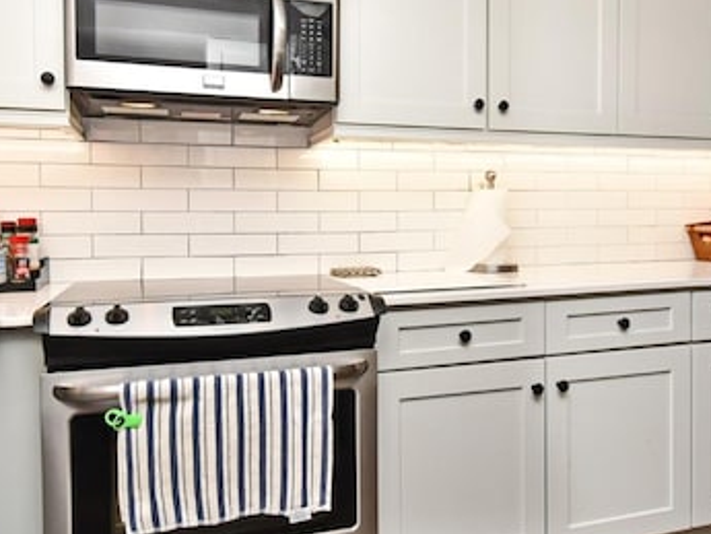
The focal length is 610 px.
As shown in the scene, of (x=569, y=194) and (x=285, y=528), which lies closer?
(x=285, y=528)

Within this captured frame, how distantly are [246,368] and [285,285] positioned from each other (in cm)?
37

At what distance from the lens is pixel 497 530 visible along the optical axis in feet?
6.29

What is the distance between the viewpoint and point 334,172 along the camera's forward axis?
2.28m

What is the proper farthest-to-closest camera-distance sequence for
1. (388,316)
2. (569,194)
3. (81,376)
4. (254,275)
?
1. (569,194)
2. (254,275)
3. (388,316)
4. (81,376)

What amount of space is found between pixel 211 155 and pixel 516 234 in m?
1.27

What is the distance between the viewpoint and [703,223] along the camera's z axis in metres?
2.79

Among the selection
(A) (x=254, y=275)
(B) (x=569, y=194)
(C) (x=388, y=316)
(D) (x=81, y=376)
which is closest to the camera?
(D) (x=81, y=376)

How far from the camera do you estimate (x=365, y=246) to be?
91.8 inches

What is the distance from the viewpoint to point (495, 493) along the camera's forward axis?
1.91m

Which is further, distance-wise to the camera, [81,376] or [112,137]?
[112,137]

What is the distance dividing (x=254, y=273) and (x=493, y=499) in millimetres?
1072

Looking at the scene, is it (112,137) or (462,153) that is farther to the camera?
(462,153)

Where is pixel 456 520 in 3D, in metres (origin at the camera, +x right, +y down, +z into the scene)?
(0.29, 0.74, 1.87)

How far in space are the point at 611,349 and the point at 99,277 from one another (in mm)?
1695

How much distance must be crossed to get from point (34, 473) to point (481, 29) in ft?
6.16

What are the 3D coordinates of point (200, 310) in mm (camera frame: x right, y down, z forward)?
(-385, 104, 1512)

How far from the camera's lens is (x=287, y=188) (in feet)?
7.30

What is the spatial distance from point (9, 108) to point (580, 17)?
191cm

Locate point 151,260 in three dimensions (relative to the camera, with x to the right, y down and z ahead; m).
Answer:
(-0.71, -0.02, 2.09)

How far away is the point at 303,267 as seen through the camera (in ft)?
7.39

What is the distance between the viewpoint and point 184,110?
1937mm

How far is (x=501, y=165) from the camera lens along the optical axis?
2513 mm
